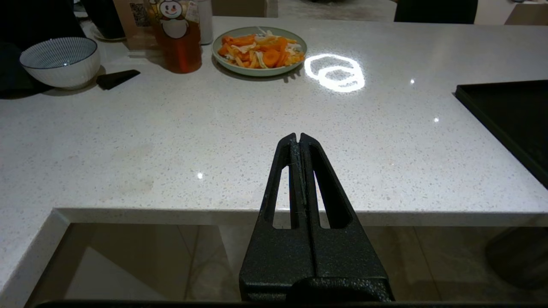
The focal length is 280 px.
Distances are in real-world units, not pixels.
The spot at pixel (498, 40) lies at a distance from the spot at pixel (384, 118) of about 20 inches.
In this image, the depth of the spot at pixel (384, 118) is roughly 19 inches.
Measured point to point, the spot at pixel (297, 128) and the spot at pixel (533, 284) are 52 inches apart.
Along the camera's viewing axis, the spot at pixel (533, 284) is 44 inches out.
The straight-line distance between the spot at pixel (386, 134) and the spot at pixel (437, 283) is 40 inches.
Relative to the camera, the spot at pixel (498, 40) sits at a depth of 28 inches.
The distance between the lens and the spot at pixel (437, 283) is 45 inches.
Along the camera's viewing axis, the spot at pixel (386, 134) is 18 inches out.
